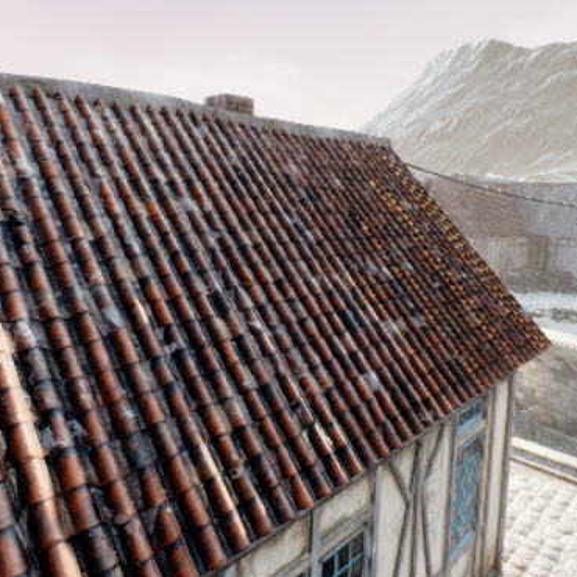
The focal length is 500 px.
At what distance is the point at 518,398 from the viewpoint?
18492 millimetres

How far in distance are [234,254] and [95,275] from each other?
131cm

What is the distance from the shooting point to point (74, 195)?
410 centimetres

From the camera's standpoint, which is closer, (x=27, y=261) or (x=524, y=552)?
(x=27, y=261)

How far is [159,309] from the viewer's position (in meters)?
3.81

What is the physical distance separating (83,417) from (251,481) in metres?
1.15

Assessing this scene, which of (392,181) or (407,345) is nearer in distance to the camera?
(407,345)

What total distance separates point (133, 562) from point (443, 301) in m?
4.59

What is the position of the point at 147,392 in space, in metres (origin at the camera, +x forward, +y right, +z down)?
(3.35, -0.90, 0.65)

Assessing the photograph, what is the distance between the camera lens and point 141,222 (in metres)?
4.24

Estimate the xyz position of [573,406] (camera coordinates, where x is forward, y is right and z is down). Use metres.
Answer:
(16.92, 9.77, 3.93)

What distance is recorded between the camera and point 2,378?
2.94 meters

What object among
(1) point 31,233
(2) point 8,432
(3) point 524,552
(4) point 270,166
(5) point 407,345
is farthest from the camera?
(3) point 524,552

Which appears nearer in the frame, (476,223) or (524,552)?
(524,552)

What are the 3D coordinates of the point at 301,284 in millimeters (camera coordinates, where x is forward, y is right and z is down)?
(4859, 148, -63)

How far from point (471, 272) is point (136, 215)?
197 inches

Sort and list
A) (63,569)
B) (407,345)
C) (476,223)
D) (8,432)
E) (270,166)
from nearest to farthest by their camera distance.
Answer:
1. (63,569)
2. (8,432)
3. (407,345)
4. (270,166)
5. (476,223)

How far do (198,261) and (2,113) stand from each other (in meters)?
2.03

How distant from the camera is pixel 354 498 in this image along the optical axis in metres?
4.14

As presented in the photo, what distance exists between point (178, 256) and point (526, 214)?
2961cm

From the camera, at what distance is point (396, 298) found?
5.64 meters

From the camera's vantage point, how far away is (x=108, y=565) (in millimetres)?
2681

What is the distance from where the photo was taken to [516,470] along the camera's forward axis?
9.51m
